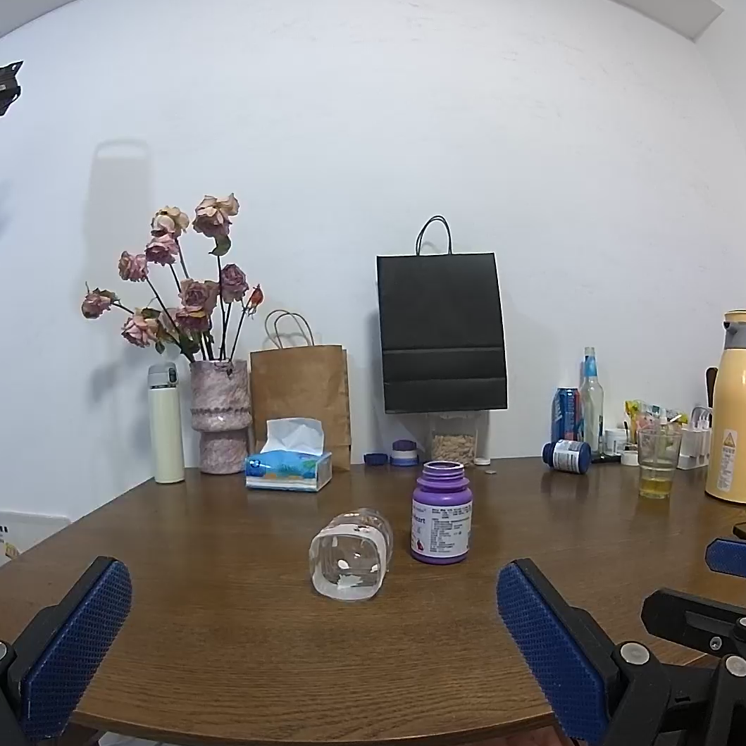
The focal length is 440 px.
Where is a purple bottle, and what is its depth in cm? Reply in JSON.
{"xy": [442, 499], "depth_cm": 40.7}
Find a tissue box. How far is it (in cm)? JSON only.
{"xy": [286, 470], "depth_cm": 73.3}
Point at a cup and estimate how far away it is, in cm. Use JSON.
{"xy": [658, 445], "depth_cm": 53.0}
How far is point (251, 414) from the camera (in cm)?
93.5
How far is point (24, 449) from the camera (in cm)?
103.4
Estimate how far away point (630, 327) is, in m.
0.886
